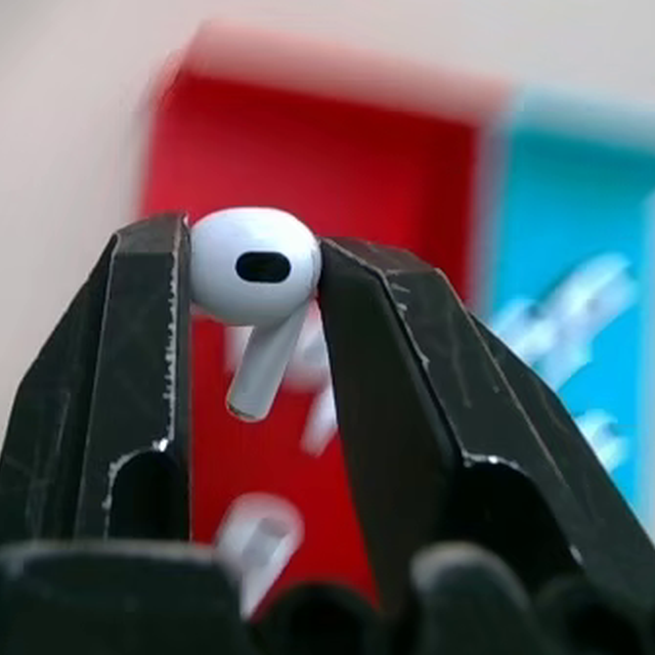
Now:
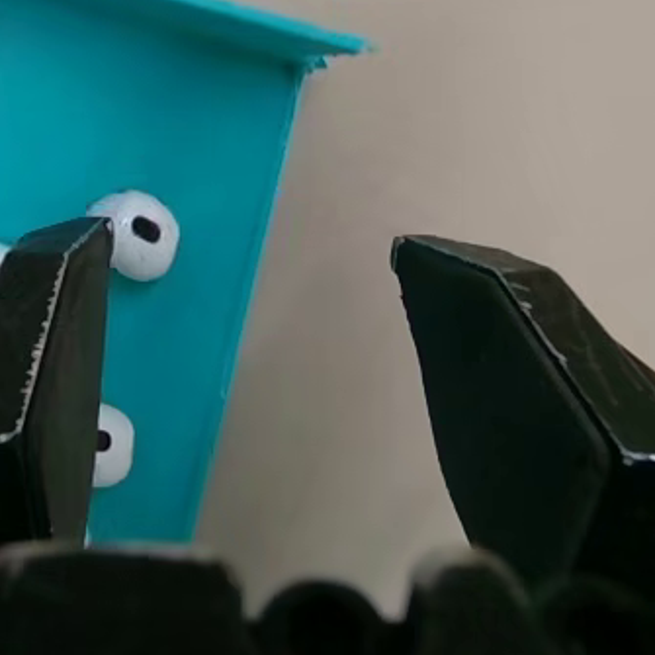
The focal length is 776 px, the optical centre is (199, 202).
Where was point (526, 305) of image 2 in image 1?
on the gripper
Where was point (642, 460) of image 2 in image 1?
on the gripper
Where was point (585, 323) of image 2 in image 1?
on the gripper
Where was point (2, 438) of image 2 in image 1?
on the gripper
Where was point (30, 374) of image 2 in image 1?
on the gripper
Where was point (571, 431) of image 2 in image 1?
on the gripper
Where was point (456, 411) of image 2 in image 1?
on the gripper
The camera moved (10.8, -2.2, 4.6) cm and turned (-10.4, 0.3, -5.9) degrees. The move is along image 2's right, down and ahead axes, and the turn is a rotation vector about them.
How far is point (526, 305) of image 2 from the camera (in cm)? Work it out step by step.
In image 1: it moves with the camera, so can't triangulate
Estimated depth ≈ 7.4 cm
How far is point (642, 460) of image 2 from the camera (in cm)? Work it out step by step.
In image 1: it moves with the camera, so can't triangulate
Estimated depth ≈ 6.1 cm
